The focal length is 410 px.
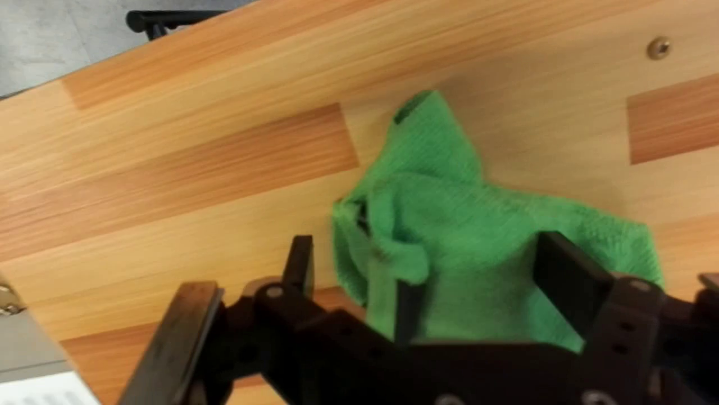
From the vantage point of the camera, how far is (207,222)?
0.654ft

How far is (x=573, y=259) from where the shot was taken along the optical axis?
0.136m

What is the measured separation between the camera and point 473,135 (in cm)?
16.3

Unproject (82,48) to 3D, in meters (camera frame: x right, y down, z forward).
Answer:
(-0.518, -0.291, 0.770)

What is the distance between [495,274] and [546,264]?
0.019 metres

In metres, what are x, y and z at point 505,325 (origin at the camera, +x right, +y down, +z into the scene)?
(0.059, 0.049, 0.167)

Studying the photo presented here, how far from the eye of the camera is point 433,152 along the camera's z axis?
0.155m

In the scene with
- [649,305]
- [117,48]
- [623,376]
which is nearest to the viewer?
[623,376]

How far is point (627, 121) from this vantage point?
0.500 ft

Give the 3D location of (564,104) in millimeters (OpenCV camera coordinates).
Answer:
(76, -37, 154)

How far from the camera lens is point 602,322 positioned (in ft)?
0.307

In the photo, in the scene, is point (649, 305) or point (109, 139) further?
point (109, 139)

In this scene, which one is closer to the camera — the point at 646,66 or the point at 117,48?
the point at 646,66

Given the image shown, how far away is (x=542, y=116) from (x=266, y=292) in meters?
0.119

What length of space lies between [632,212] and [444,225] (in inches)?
3.12

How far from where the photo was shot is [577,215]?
157 millimetres

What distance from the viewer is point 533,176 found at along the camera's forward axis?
0.167m

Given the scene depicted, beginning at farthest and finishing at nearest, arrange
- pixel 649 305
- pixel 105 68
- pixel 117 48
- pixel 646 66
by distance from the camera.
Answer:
pixel 117 48 > pixel 105 68 > pixel 646 66 > pixel 649 305

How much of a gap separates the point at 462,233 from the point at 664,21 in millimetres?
97

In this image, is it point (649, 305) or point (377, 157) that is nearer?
point (649, 305)

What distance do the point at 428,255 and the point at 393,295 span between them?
0.021 metres

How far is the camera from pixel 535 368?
3.44 inches

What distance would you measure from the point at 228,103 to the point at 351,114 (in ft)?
0.170
